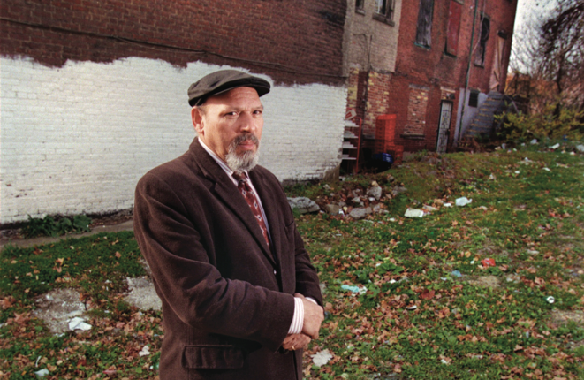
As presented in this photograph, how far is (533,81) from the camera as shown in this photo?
20.7 meters

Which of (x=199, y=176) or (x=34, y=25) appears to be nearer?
(x=199, y=176)

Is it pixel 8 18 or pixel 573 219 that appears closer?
pixel 8 18

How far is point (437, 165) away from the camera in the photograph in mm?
11500

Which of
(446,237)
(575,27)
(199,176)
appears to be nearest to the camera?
(199,176)

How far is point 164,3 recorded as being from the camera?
732cm

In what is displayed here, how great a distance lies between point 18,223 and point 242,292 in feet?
21.4

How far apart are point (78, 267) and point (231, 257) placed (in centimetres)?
462

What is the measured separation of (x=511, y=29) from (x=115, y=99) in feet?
71.8

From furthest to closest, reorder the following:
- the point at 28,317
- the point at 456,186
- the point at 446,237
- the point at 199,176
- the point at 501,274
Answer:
the point at 456,186
the point at 446,237
the point at 501,274
the point at 28,317
the point at 199,176

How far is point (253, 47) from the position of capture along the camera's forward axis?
8789mm

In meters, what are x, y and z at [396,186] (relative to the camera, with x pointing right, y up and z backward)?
(2.80, 0.11, -10.02)

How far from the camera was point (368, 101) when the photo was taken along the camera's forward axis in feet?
43.1

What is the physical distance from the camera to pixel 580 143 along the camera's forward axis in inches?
625

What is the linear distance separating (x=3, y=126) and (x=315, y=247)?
5.53 meters

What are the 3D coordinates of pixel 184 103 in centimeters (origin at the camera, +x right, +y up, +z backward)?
(-228, 182, -789)

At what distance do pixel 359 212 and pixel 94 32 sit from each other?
635 centimetres

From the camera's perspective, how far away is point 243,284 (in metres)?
1.53

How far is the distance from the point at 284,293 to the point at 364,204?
778cm

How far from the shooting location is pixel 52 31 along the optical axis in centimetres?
625

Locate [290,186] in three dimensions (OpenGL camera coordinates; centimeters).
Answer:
(-5, 8, -998)

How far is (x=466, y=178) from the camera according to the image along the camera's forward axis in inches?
433

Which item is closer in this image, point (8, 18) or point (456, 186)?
point (8, 18)
